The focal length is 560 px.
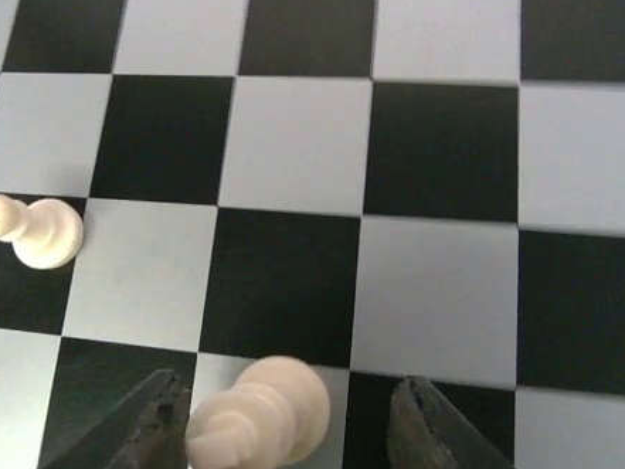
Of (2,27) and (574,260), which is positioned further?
(2,27)

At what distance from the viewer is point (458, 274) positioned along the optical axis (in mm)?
113

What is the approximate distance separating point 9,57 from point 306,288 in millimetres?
98

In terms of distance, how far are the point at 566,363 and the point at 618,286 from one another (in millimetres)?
18

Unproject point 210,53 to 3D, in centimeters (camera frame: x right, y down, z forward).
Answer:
(-2.4, -4.3, 13.0)

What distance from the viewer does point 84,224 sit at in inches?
4.91

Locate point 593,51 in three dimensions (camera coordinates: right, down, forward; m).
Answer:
(0.060, -0.039, 0.120)

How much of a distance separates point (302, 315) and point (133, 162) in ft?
0.173

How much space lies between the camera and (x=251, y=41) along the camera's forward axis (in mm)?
129

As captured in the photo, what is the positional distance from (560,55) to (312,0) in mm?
57

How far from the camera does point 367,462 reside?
108mm

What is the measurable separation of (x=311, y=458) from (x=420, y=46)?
9.1cm

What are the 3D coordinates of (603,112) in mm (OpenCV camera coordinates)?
(61, -26, 117)

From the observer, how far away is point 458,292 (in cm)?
11.3

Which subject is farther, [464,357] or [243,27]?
[243,27]

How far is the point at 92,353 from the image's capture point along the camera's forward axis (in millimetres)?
118

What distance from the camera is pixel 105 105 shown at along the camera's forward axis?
131 mm

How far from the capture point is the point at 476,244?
0.375ft

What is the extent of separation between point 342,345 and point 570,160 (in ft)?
0.198

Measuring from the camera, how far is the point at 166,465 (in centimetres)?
8.7
